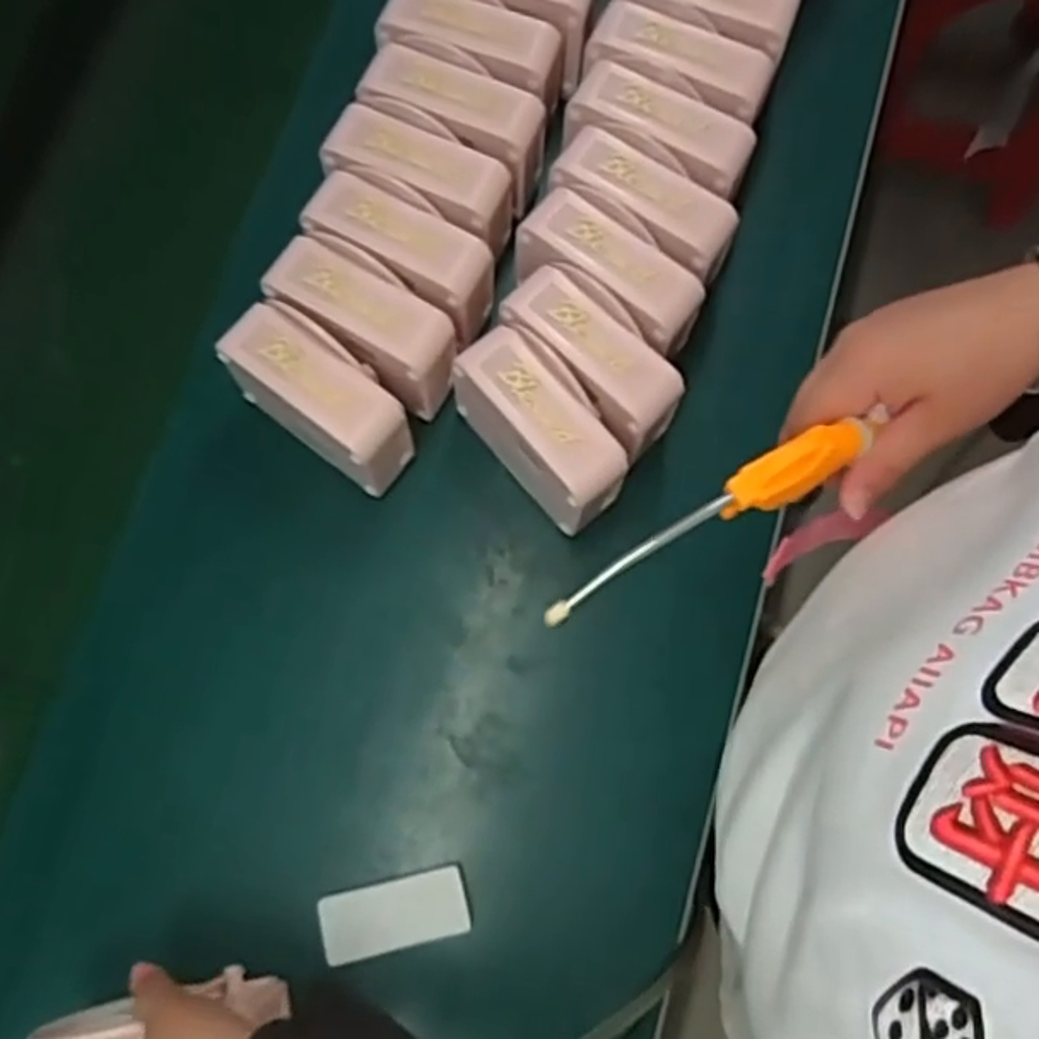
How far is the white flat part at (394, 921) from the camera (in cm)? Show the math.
Edge pixels: (320, 934), (467, 897)
Real size ≈ 9.6 cm
Size in pixels = √((467 - 320)² + (934 - 897)²) = 152 px
Focal length ≈ 960 px
Depth = focal length · real size / size in pixels = 960 · 9.6 / 152 = 60.6 cm
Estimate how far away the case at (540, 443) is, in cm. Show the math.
Edge pixels: (466, 349), (606, 508)
Real size ≈ 14.2 cm
Size in pixels = √((606 - 466)² + (508 - 349)²) = 212 px
Depth = focal length · real size / size in pixels = 960 · 14.2 / 212 = 64.3 cm
